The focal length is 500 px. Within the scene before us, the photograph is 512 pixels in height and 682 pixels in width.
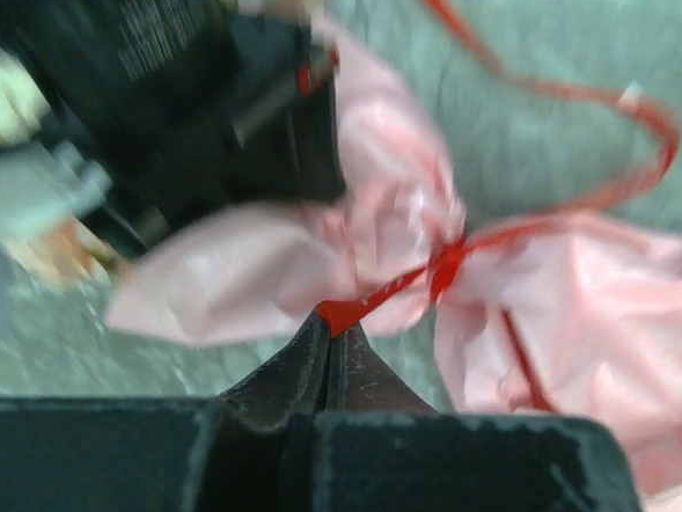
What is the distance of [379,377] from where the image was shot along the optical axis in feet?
0.298

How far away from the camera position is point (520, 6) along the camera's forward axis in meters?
0.245

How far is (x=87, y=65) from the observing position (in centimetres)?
13.6

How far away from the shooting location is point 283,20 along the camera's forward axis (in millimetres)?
176

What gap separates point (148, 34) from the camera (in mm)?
138

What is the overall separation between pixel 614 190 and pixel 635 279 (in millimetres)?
56

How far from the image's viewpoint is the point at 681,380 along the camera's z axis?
194 millimetres

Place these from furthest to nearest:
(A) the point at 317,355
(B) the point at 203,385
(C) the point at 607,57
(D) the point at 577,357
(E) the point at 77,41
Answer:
1. (B) the point at 203,385
2. (C) the point at 607,57
3. (D) the point at 577,357
4. (E) the point at 77,41
5. (A) the point at 317,355

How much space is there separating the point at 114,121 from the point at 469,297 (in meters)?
0.140

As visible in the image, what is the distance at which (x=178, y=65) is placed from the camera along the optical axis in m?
0.148

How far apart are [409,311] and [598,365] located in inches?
3.07

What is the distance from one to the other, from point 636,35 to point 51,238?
28.9 centimetres

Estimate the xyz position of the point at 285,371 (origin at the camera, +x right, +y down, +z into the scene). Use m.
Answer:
(-0.010, 0.021, 0.093)

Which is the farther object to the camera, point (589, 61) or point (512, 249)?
point (589, 61)

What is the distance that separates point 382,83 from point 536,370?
0.457ft

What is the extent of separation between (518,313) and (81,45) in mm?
167

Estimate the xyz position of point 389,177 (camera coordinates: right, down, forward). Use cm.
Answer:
(2.1, -3.4, 21.6)

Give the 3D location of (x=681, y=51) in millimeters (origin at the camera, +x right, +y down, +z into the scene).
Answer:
(162, -97, 230)

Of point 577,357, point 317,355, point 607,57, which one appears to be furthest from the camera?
point 607,57

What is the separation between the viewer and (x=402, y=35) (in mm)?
256

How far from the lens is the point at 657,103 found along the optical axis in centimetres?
23.2

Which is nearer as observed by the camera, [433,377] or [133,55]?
[133,55]

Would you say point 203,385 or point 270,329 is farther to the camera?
point 203,385
